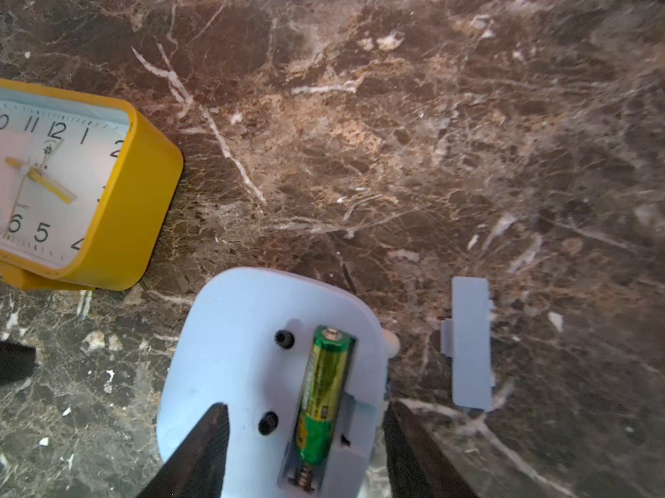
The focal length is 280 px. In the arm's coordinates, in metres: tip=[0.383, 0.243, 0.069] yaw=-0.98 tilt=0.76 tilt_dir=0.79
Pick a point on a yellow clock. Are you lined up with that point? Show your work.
Yellow clock: pixel (36, 178)
Going straight down, the gripper lands at: (307, 413)
Gap right in the picture ≈ -0.165 m
Gap up in the picture ≈ 0.106 m
Picture right, in the arm's axes = (cos(yaw), sin(yaw)) = (cos(-0.98), sin(-0.98)) = (0.557, -0.830)
Picture up, in the arm's axes = (-sin(yaw), cos(yaw)) = (0.830, 0.557)
Move = gap right × picture right + gap up × picture up = -0.165 × (0.557, -0.830) + 0.106 × (0.830, 0.557) = (-0.004, 0.196) m
Target = tip + move = (0.383, 0.243) + (-0.004, 0.196) = (0.379, 0.439) m
Length of the move = √((-0.004)² + 0.196²) = 0.196 m
Lined up (within 0.02 m)? 0.196 ≥ 0.02, so no
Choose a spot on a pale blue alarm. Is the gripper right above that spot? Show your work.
Pale blue alarm: pixel (237, 344)
Going straight down, the gripper lands at: (307, 413)
Gap right in the picture ≈ -0.029 m
Gap up in the picture ≈ 0.021 m
Picture right, in the arm's axes = (cos(yaw), sin(yaw)) = (cos(-0.98), sin(-0.98)) = (0.557, -0.830)
Picture up, in the arm's axes = (-sin(yaw), cos(yaw)) = (0.830, 0.557)
Move = gap right × picture right + gap up × picture up = -0.029 × (0.557, -0.830) + 0.021 × (0.830, 0.557) = (0.001, 0.036) m
Target = tip + move = (0.383, 0.243) + (0.001, 0.036) = (0.384, 0.279) m
Length of the move = √(0.001² + 0.036²) = 0.036 m
Lined up (within 0.02 m)? 0.036 ≥ 0.02, so no
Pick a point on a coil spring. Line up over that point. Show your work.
Coil spring: pixel (304, 479)
Going straight down, the gripper lands at: (307, 413)
Gap right in the picture ≈ -0.002 m
Gap up in the picture ≈ -0.021 m
Picture right, in the arm's axes = (cos(yaw), sin(yaw)) = (cos(-0.98), sin(-0.98)) = (0.557, -0.830)
Picture up, in the arm's axes = (-sin(yaw), cos(yaw)) = (0.830, 0.557)
Move = gap right × picture right + gap up × picture up = -0.002 × (0.557, -0.830) + (-0.021) × (0.830, 0.557) = (-0.019, -0.010) m
Target = tip + move = (0.383, 0.243) + (-0.019, -0.010) = (0.364, 0.233) m
Length of the move = √((-0.019)² + (-0.010)²) = 0.021 m
Lined up to begin with (within 0.02 m)? 0.021 ≥ 0.02, so no
